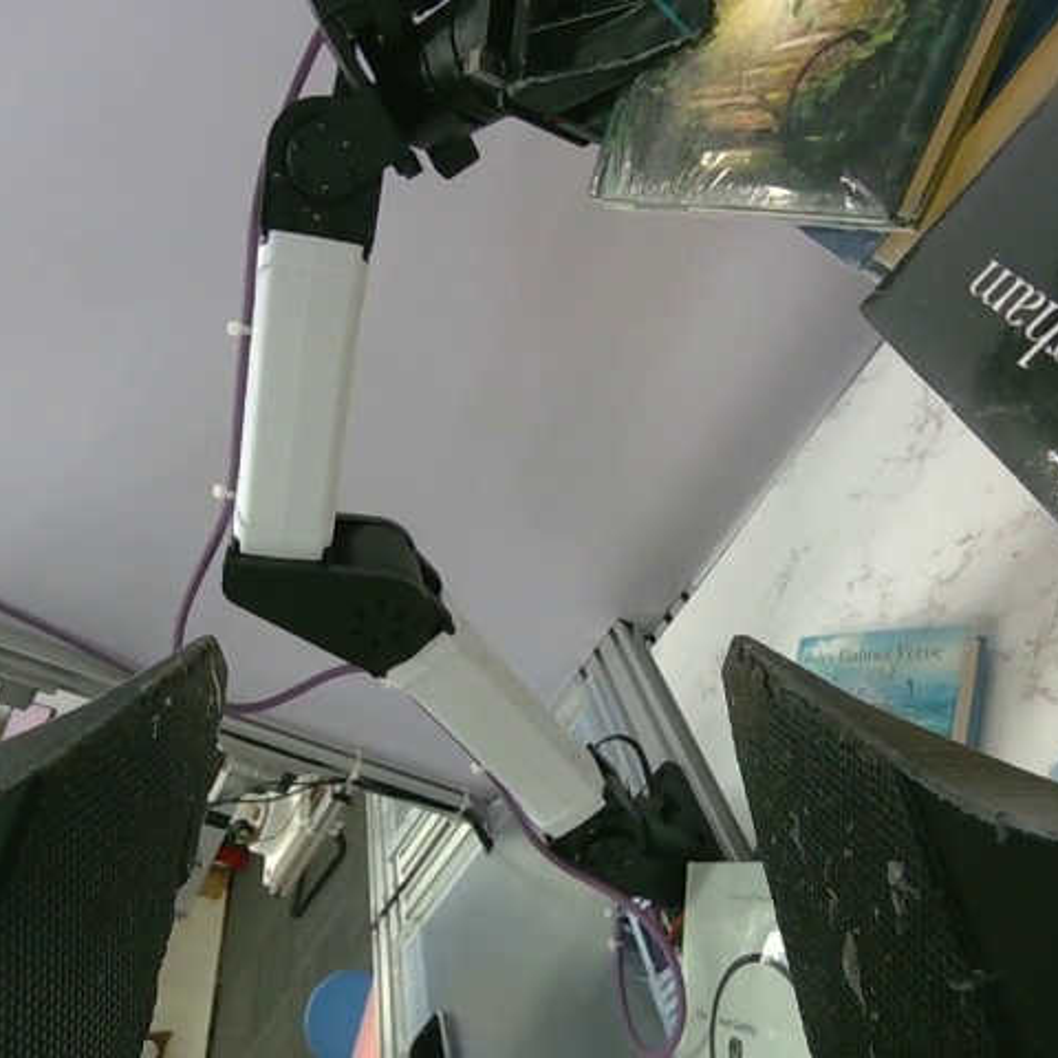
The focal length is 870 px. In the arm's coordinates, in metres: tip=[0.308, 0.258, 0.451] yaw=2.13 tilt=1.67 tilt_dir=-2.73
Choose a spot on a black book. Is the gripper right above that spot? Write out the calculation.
Black book: at (1039, 307)
Where the gripper would land: right of the picture
Gap right in the picture ≈ 0.092 m, ignoring height (the point only appears left of the landing spot because of the viewpoint)
Gap up in the picture ≈ 0.036 m
Picture right, in the arm's axes = (cos(yaw), sin(yaw)) = (cos(2.13), sin(2.13)) = (-0.531, 0.848)
Picture up, in the arm's axes = (-sin(yaw), cos(yaw)) = (-0.848, -0.531)
Move = gap right × picture right + gap up × picture up = 0.092 × (-0.531, 0.848) + 0.036 × (-0.848, -0.531) = (-0.079, 0.059) m
Target = tip + move = (0.308, 0.258) + (-0.079, 0.059) = (0.229, 0.317) m
Distance to move = √((-0.079)² + 0.059²) = 0.099 m
Lined up (within 0.02 m)? 0.099 ≥ 0.02, so no
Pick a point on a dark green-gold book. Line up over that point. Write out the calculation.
Dark green-gold book: at (812, 111)
Where the gripper would land: right of the picture
Gap right in the picture ≈ 0.093 m, ignoring height (the point only appears left of the landing spot because of the viewpoint)
Gap up in the picture ≈ 0.169 m
Picture right, in the arm's axes = (cos(yaw), sin(yaw)) = (cos(2.13), sin(2.13)) = (-0.531, 0.848)
Picture up, in the arm's axes = (-sin(yaw), cos(yaw)) = (-0.848, -0.531)
Move = gap right × picture right + gap up × picture up = 0.093 × (-0.531, 0.848) + 0.169 × (-0.848, -0.531) = (-0.193, -0.011) m
Target = tip + move = (0.308, 0.258) + (-0.193, -0.011) = (0.115, 0.247) m
Distance to move = √((-0.193)² + (-0.011)²) = 0.193 m
Lined up already (within 0.02 m)? 0.193 ≥ 0.02, so no
